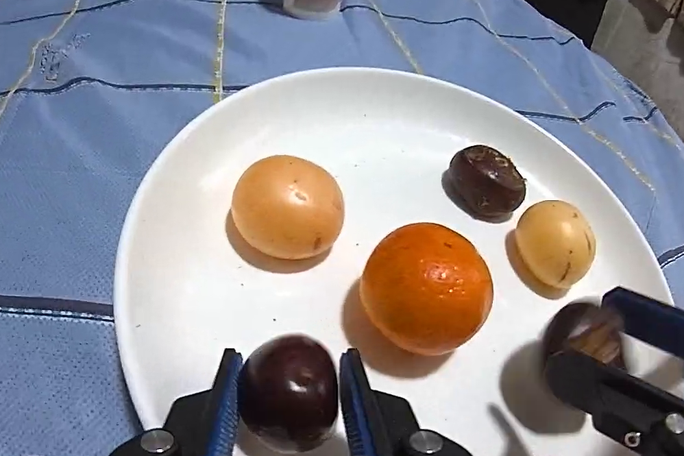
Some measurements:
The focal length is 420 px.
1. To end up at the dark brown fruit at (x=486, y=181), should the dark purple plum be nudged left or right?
right
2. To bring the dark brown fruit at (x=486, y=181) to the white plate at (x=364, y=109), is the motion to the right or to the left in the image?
left
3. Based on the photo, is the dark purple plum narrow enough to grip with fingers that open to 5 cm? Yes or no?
yes
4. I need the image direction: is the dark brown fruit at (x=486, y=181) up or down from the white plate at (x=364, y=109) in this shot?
down
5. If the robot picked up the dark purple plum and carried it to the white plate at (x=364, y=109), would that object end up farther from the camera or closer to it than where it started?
farther
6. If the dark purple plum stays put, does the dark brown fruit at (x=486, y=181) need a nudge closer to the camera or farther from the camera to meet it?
closer
